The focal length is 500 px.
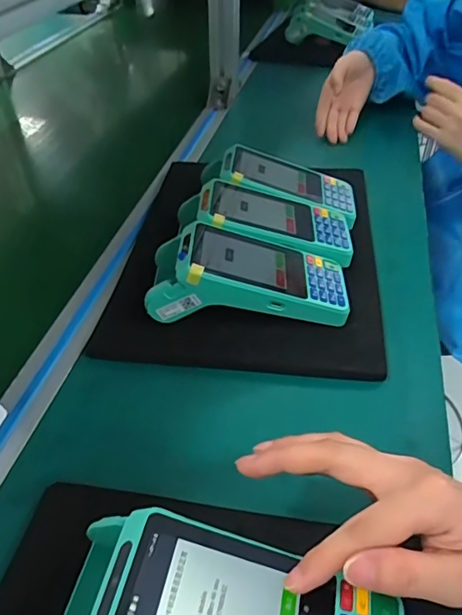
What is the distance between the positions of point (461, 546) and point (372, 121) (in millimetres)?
657

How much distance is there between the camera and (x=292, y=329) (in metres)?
0.418

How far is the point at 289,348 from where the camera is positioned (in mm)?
404

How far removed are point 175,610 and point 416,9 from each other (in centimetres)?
83.4

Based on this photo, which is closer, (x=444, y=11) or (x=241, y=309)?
(x=241, y=309)

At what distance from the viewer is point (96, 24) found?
1.199 m

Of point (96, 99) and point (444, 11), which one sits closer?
point (444, 11)

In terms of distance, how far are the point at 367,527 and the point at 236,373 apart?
19.2 centimetres

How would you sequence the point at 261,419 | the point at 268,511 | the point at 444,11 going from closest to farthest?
the point at 268,511 → the point at 261,419 → the point at 444,11

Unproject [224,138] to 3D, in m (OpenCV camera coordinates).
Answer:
(-0.010, -0.284, 0.857)

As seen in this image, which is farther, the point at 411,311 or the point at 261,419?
the point at 411,311

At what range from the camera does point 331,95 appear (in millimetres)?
701

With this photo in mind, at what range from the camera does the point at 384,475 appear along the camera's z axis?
9.61 inches

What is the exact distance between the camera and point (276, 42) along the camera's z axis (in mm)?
958

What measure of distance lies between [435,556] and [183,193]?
423 millimetres

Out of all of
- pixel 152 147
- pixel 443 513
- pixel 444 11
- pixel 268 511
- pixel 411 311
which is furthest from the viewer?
pixel 152 147

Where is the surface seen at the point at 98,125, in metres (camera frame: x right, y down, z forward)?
(-0.378, -0.517, 1.454)

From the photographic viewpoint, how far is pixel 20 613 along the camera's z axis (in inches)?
10.75

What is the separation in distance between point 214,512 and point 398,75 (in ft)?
2.219

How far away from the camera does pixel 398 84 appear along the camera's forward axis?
28.73 inches

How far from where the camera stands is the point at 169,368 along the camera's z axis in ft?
1.338

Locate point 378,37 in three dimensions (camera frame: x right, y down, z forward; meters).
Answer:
(0.214, -0.390, 0.738)

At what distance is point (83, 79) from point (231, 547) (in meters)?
1.345
